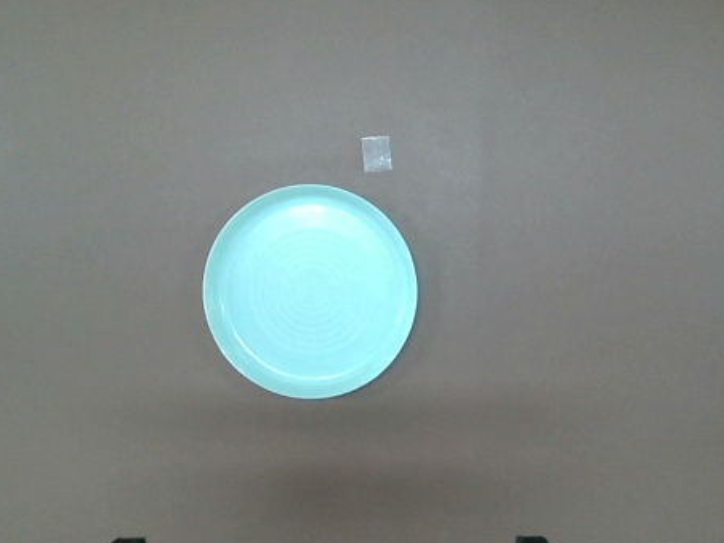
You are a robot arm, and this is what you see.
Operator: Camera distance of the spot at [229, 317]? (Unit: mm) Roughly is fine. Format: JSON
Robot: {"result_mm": 541}
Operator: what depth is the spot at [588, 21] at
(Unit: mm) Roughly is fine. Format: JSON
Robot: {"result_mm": 534}
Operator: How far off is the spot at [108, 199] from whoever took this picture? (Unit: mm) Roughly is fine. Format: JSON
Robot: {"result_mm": 551}
